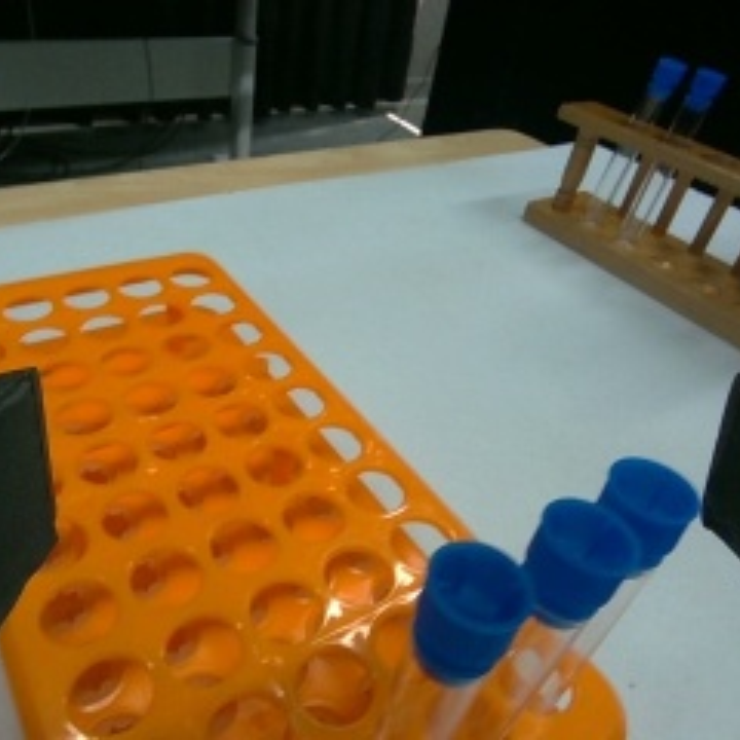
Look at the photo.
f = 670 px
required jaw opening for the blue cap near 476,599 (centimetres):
1.4
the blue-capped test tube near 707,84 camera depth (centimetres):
38.5
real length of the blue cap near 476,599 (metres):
0.021
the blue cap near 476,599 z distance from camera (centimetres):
10.1
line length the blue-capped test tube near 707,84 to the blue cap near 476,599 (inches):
15.9
